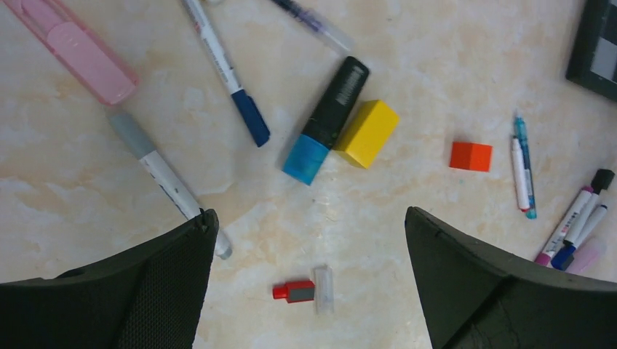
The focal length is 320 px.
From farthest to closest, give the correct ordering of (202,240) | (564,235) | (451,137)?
(564,235) → (451,137) → (202,240)

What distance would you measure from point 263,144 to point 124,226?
0.111 meters

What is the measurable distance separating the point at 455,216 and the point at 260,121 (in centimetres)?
21.7

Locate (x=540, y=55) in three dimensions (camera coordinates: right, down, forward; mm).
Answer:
(239, -125, 327)

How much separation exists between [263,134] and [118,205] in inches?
4.29

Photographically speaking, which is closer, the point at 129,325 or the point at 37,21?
the point at 129,325

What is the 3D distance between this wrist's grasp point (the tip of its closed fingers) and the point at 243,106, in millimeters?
111

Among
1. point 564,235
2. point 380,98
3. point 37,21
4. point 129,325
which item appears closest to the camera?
point 129,325

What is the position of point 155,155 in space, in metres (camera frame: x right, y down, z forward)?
(-0.105, -0.013, 0.208)

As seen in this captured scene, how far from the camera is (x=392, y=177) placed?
284mm

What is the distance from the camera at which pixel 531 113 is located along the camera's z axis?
1.096 feet

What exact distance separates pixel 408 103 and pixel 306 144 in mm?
108

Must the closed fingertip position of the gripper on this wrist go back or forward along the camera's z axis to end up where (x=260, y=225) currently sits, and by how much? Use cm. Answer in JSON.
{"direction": "forward", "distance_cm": 9.9}

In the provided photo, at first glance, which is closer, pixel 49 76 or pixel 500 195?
pixel 49 76

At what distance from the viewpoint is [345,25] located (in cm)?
25.1

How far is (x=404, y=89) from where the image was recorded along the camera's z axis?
0.276m

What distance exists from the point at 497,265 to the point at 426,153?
0.736ft

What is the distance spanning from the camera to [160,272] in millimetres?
93

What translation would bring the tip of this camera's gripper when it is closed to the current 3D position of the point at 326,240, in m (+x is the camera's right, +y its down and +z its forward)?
(0.011, 0.037, 0.120)

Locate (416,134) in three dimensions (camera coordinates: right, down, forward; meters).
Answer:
(0.094, -0.036, 0.287)

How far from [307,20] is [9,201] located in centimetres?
22.8

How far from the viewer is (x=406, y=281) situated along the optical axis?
305 millimetres

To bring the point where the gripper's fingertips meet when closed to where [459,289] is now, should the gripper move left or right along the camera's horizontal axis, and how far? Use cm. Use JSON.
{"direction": "right", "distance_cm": 4.6}

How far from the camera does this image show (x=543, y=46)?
327 mm

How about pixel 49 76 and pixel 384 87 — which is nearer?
pixel 49 76

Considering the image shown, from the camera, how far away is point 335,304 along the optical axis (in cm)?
28.1

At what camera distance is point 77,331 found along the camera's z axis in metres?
0.061
